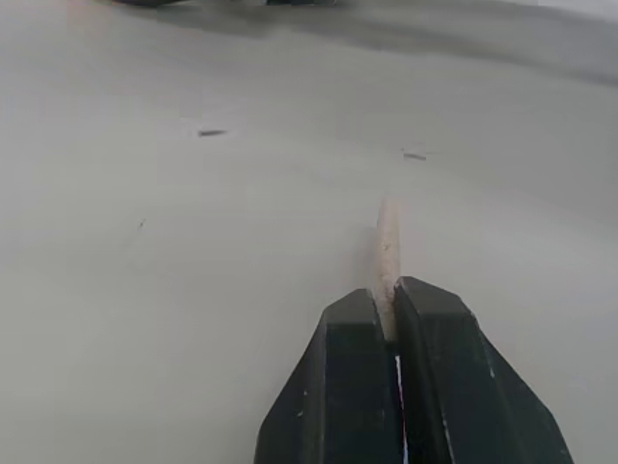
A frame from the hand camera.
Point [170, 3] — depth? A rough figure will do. 0.25 m
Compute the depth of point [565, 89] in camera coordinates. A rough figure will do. 0.21 m
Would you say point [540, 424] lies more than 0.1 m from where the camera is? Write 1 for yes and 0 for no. 0
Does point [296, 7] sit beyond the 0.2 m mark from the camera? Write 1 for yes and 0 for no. 1
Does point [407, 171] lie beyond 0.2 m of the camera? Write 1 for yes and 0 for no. 0
